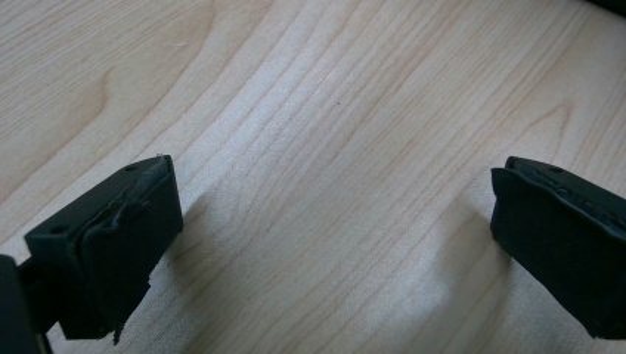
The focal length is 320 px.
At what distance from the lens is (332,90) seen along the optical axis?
0.371ft

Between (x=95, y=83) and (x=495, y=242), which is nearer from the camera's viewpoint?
(x=495, y=242)

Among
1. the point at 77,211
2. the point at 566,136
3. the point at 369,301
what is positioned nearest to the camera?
the point at 77,211

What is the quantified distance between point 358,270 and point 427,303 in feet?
0.066

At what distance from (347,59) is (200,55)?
0.181 feet

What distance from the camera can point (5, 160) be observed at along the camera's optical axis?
0.101m

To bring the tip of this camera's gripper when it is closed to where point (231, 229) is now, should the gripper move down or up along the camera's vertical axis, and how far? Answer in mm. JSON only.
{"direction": "down", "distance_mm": 20}

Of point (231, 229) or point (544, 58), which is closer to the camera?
point (231, 229)

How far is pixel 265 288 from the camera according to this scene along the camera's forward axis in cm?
8.7

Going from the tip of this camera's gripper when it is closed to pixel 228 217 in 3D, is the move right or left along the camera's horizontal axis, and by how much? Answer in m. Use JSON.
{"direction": "left", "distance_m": 0.030}

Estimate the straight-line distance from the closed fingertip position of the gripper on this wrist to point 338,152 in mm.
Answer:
7

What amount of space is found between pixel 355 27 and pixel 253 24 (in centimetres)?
4.0

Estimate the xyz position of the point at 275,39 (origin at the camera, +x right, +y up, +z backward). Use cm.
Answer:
(-1.4, 5.3, -12.2)

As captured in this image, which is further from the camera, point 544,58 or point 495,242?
point 544,58

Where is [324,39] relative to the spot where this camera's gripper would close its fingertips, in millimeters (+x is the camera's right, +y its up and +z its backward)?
(0, 48, -15)

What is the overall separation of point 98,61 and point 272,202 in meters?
0.087

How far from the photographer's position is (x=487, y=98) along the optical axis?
0.113 meters

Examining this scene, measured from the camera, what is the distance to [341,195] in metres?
0.098

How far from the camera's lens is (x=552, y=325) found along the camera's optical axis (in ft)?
0.275

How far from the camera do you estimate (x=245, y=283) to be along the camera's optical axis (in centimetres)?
8.7

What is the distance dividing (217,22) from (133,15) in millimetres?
34

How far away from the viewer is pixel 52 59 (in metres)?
0.117

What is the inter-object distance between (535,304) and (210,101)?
0.382 feet

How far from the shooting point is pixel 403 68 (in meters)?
0.117

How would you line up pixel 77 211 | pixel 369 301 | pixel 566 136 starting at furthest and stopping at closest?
pixel 566 136, pixel 369 301, pixel 77 211

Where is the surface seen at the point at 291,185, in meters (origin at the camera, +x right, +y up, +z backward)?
(-0.007, -0.002, -0.099)

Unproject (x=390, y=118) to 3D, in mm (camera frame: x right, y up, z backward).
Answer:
(26, 20, -109)
